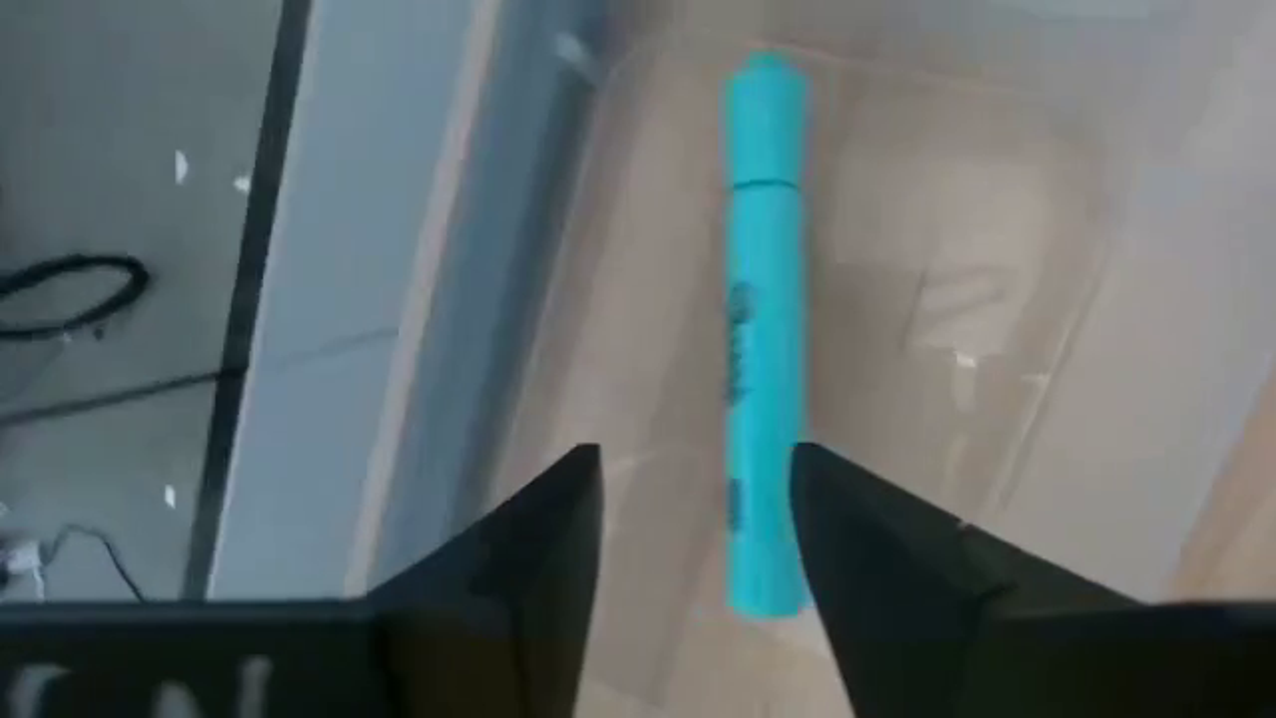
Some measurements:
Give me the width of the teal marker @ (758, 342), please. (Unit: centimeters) 1.5
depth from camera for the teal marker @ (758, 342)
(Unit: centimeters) 12.3
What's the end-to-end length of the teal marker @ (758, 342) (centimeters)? 11.1
